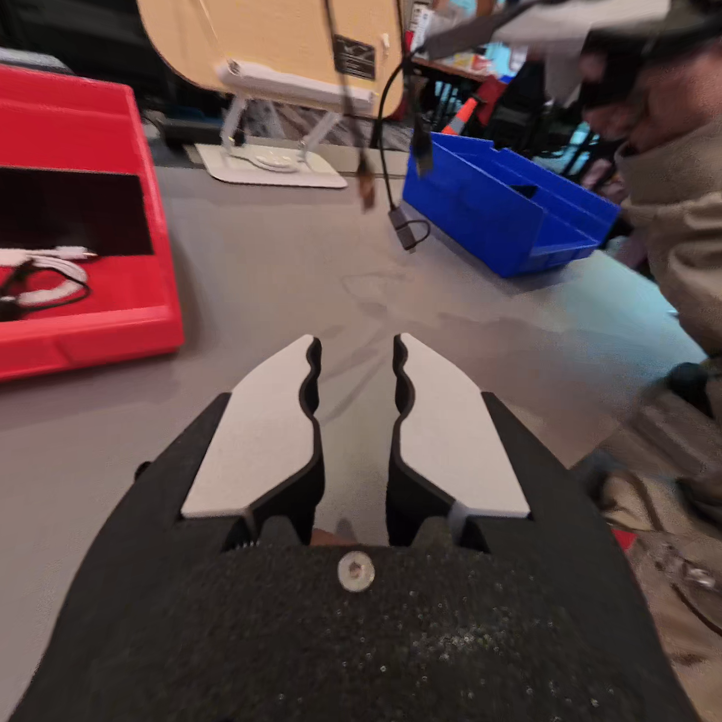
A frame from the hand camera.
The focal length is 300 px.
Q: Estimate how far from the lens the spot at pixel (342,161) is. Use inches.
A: 24.8
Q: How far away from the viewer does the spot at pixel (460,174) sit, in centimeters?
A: 44.1
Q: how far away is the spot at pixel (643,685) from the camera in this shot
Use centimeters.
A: 4.1
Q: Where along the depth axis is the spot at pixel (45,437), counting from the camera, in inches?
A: 7.0
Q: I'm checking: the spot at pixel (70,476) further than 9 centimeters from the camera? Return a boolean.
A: True
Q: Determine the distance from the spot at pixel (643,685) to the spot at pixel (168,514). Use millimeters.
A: 81
